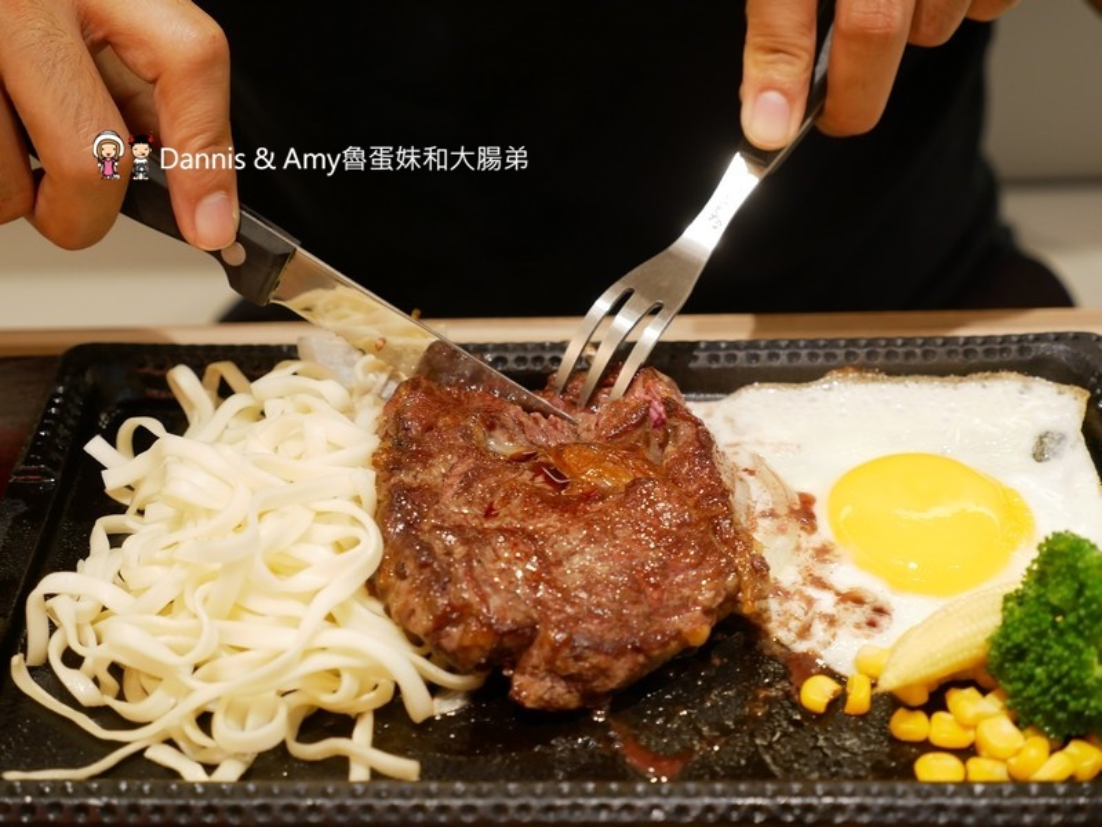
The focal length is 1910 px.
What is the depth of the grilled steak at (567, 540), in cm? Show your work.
Opposite edges: (376, 570), (762, 570)
Real span ≈ 9.7 cm
Apparent span = 762 - 376 = 386 px
Depth = focal length × real span / apparent span = 1910 × 9.7 / 386 = 48.0 cm
